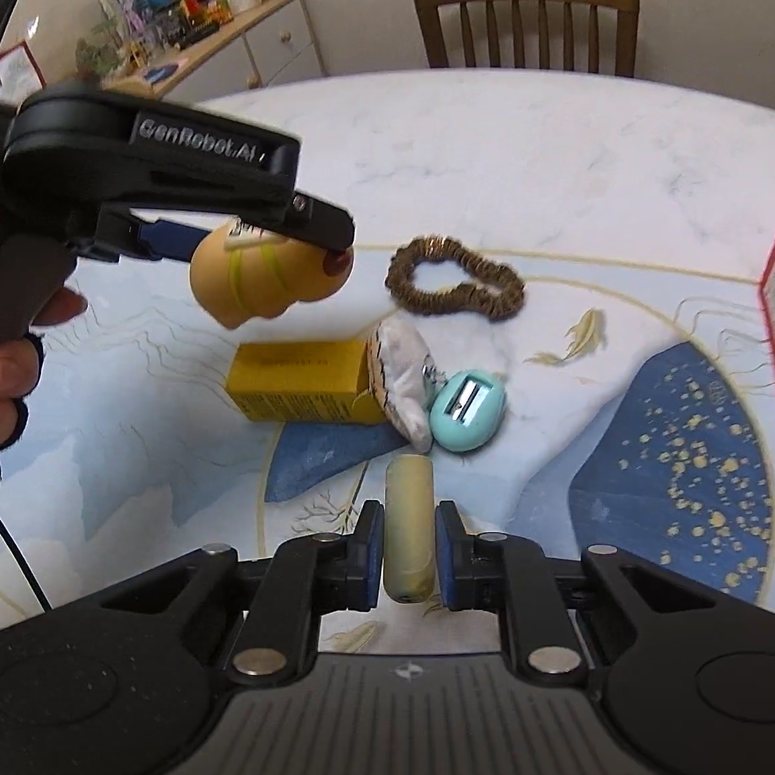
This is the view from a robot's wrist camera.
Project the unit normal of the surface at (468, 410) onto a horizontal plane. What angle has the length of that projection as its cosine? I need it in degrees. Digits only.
81

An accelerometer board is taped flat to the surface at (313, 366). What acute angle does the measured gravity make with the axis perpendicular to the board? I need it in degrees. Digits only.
3

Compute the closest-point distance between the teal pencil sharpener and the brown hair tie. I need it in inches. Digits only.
1.9

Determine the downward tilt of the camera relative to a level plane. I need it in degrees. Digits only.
55

